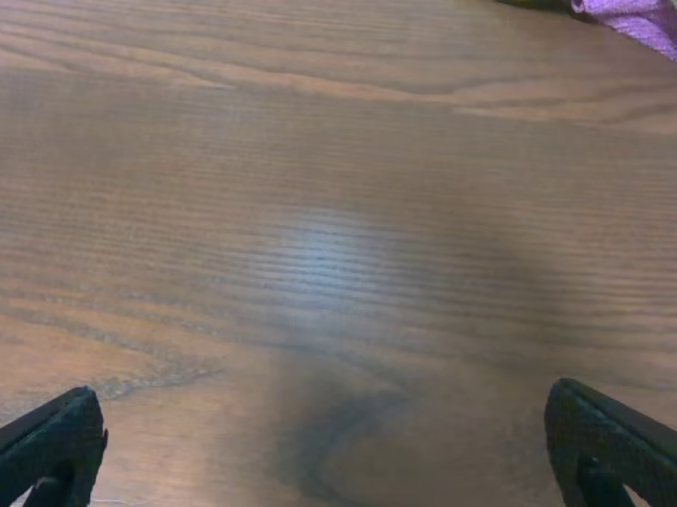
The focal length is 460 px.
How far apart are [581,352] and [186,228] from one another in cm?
19.4

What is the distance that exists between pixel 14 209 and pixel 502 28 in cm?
34.0

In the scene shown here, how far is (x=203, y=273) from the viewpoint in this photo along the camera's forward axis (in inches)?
8.47

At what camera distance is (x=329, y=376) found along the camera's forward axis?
0.194 metres

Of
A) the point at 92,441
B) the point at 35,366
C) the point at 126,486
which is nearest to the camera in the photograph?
the point at 92,441

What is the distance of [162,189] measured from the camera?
24.0cm

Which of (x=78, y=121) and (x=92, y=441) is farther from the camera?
(x=78, y=121)

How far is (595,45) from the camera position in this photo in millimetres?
335

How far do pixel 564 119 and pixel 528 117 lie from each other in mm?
23

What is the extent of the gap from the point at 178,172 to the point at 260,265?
2.98 inches

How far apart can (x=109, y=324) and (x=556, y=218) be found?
22.9cm

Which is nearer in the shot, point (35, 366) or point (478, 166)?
point (35, 366)

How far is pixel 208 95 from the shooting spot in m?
0.280

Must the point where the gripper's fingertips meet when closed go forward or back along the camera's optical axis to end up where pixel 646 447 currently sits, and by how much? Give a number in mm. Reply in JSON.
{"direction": "back", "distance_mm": 25}

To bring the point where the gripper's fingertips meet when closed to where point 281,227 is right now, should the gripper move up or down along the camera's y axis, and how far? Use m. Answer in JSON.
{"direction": "up", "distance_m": 0.048}

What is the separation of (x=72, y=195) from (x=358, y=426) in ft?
0.608

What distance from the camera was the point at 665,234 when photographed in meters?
0.247

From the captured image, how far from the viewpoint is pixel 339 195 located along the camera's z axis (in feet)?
0.807

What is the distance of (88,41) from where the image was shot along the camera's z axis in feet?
0.984

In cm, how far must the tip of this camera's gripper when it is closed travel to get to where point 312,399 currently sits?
9.7

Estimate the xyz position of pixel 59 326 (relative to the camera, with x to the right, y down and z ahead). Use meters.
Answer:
(-0.124, 0.032, 0.196)

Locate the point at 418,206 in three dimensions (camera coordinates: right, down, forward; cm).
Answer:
(4.2, -2.5, 24.6)

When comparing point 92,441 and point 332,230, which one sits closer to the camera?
point 92,441

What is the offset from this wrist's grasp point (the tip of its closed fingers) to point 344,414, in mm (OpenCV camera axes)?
(8, 31, 92)

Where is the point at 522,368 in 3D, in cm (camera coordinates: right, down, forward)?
(8.0, 5.0, 20.3)

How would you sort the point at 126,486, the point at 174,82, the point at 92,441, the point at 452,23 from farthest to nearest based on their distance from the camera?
1. the point at 452,23
2. the point at 174,82
3. the point at 126,486
4. the point at 92,441

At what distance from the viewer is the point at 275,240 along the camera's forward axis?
0.747ft
